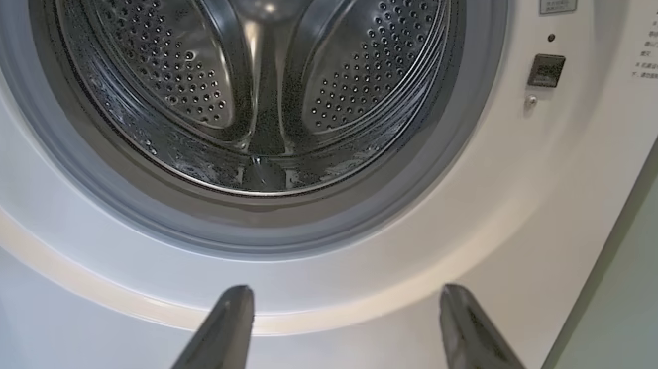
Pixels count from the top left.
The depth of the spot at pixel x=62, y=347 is 0.431 m.
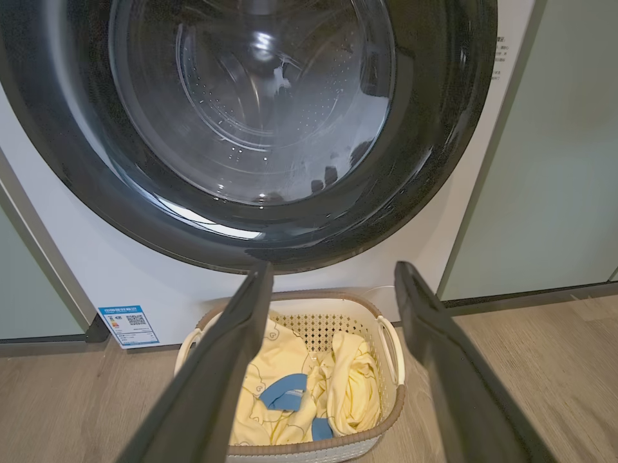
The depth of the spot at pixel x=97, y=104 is 0.333 m.
